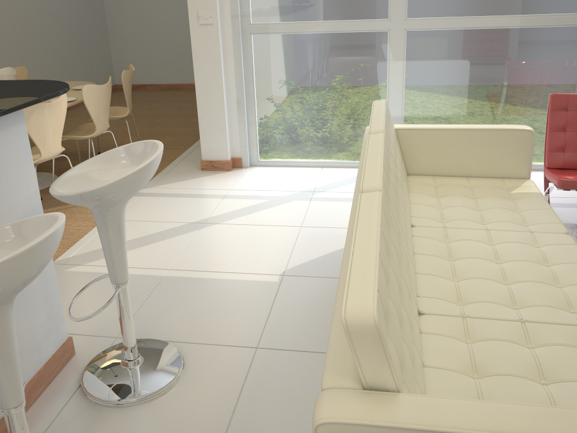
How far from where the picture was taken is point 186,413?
229 centimetres

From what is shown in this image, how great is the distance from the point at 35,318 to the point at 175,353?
0.62m

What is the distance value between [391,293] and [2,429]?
1620 millimetres

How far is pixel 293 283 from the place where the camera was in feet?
10.5

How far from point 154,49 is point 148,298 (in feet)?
22.7

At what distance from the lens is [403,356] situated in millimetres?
1448

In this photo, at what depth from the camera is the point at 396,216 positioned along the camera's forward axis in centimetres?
212

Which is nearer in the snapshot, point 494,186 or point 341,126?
point 494,186

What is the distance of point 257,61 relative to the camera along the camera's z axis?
4897 mm

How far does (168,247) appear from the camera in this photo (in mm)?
3708

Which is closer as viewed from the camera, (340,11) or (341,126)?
(340,11)

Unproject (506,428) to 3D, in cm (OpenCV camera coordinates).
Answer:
(43, 42, 114)

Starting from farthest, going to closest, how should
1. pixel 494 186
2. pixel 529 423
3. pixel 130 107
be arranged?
pixel 130 107 > pixel 494 186 > pixel 529 423

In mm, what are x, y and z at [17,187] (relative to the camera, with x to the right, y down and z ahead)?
(-1062, -112, 2217)

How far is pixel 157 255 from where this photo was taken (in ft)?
11.8

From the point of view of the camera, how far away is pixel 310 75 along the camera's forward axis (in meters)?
4.87

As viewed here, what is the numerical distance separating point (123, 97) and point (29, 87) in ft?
22.1

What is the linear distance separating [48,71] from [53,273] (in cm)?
598

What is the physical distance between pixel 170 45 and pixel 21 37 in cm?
257

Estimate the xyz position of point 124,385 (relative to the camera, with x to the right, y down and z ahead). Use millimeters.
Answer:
(-679, 702, 2390)

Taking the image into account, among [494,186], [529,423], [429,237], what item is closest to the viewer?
[529,423]

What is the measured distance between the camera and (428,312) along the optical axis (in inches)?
81.6
